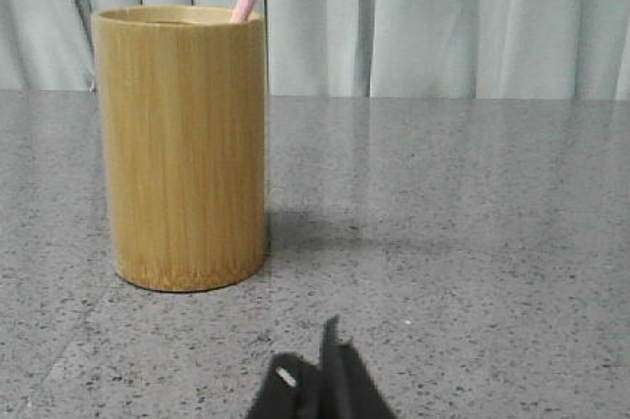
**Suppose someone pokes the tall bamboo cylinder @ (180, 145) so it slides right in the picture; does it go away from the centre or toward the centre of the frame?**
toward the centre

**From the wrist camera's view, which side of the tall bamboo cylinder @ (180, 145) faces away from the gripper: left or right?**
left

